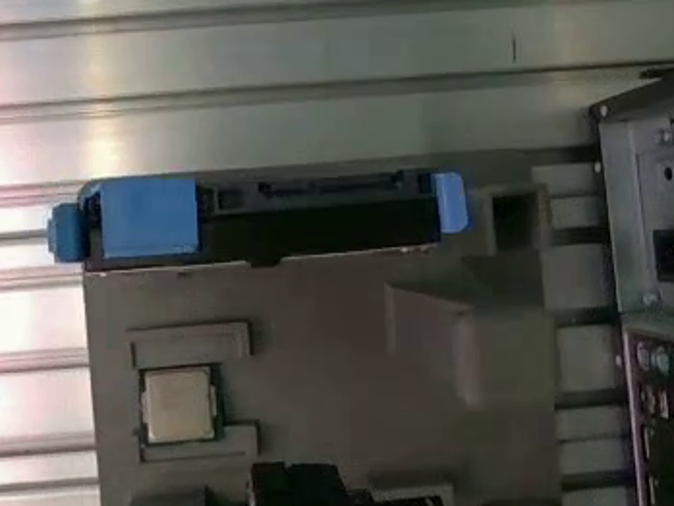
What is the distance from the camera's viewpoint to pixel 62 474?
359mm

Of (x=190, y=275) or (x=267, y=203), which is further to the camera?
(x=190, y=275)

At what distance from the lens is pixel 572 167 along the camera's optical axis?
392 millimetres

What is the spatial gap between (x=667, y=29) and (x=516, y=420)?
20.8 cm

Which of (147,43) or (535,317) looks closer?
(535,317)

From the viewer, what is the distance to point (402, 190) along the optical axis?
22.1cm

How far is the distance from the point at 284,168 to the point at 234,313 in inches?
2.87

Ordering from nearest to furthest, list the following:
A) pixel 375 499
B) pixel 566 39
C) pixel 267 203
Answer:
pixel 267 203 → pixel 375 499 → pixel 566 39

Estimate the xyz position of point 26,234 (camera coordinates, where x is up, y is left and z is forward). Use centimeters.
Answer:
(0.9, 15.0, 35.4)

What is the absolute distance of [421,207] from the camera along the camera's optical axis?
221mm

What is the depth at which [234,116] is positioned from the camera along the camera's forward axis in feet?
1.201

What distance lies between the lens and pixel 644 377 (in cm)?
37.4

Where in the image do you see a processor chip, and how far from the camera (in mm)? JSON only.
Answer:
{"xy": [180, 404], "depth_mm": 348}

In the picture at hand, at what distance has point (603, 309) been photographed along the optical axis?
397mm

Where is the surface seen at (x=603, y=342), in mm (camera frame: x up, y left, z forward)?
(-43, -128, 395)

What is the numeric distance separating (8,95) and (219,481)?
0.210 m

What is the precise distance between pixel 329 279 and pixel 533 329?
0.145m

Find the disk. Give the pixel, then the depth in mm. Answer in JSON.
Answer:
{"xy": [304, 215], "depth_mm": 216}

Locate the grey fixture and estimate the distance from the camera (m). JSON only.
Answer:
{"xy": [342, 311], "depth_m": 0.369}

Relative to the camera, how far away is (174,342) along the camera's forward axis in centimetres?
35.0
